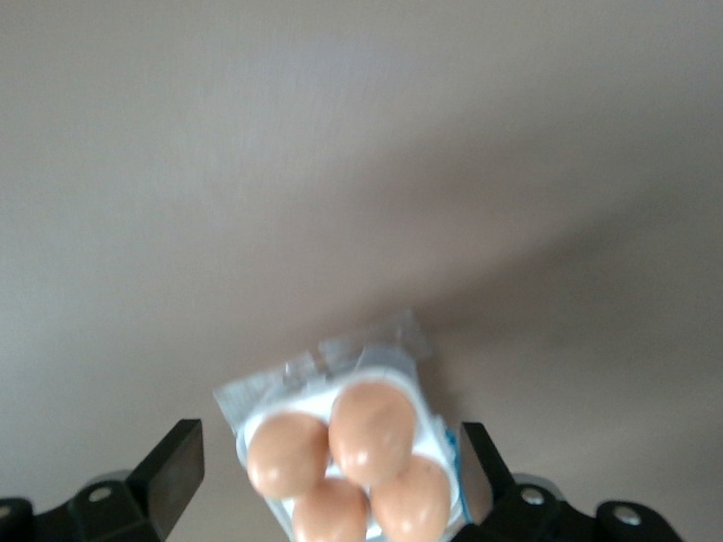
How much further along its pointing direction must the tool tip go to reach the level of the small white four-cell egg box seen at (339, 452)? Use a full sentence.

The gripper's remaining advance to be level with the small white four-cell egg box seen at (339, 452) is 3.7cm.

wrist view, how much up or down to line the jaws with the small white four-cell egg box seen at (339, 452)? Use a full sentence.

In the eye-in-hand camera, the up/down gap between the gripper's aim and the small white four-cell egg box seen at (339, 452) is 2.9cm down.

